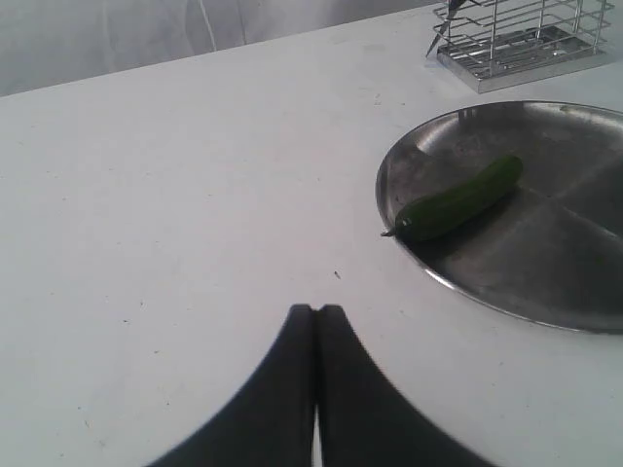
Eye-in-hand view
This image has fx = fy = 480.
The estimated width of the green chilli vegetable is 1 in.
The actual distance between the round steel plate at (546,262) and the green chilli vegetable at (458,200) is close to 3 in.
